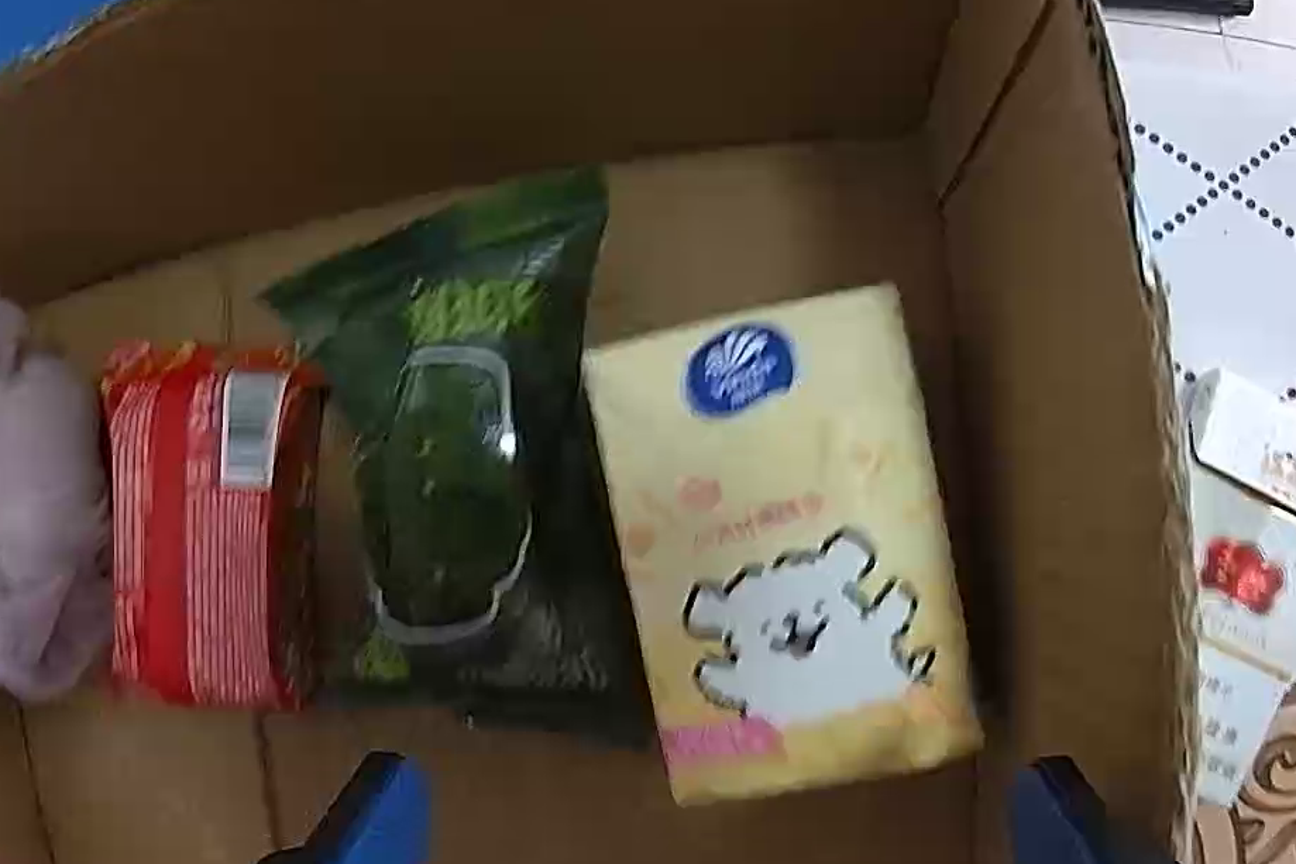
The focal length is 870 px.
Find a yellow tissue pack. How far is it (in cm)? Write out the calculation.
Pixel: (765, 444)
Edges: (737, 315), (835, 783)
Size in pixels = √((835 - 737)² + (783 - 315)²) = 478 px
Real size ≈ 9.2 cm
Distance = focal length × real size / size in pixels = 870 × 9.2 / 478 = 16.7 cm
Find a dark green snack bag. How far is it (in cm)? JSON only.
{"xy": [443, 336], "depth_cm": 16.9}
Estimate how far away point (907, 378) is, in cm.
16.1
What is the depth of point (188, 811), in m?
0.236
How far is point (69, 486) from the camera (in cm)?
19.4
